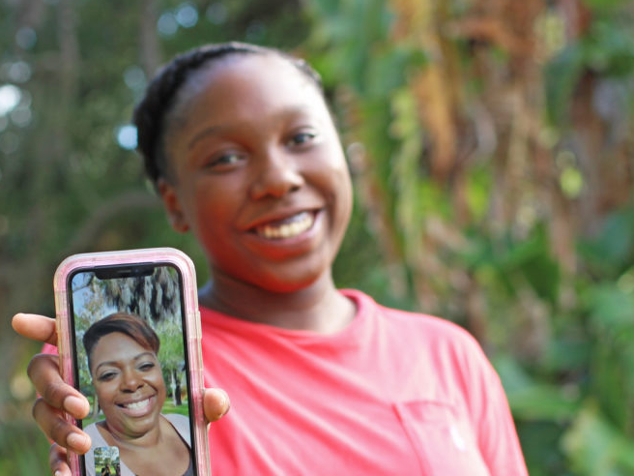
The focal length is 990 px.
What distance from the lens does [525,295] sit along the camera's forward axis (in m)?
4.12

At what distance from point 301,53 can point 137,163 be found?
381 centimetres

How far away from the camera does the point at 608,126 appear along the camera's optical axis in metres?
4.45

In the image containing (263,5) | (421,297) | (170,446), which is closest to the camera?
(170,446)

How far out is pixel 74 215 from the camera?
7603 millimetres

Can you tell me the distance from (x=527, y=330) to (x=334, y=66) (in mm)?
1589

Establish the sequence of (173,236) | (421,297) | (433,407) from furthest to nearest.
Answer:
(173,236) > (421,297) > (433,407)

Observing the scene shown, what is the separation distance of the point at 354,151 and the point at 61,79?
11.8 feet

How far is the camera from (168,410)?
0.95 metres

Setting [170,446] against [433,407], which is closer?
[170,446]

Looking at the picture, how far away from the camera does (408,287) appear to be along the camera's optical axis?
3865 mm

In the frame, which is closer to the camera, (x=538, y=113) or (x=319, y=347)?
(x=319, y=347)

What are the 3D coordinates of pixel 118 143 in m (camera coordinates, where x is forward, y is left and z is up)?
(7.90, 1.59, 0.75)

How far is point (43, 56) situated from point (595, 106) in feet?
13.9

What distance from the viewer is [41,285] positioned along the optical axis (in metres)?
7.73

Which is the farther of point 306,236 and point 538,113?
point 538,113

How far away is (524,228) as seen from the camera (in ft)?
15.5

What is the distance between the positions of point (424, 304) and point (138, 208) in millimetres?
3973

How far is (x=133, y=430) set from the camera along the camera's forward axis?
0.95 m

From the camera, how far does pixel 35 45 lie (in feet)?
24.9

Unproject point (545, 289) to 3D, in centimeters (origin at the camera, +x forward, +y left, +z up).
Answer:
(382, -87, -20)

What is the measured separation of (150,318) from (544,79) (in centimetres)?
335

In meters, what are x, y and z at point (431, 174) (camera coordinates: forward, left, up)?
(4.24, -0.49, 0.27)
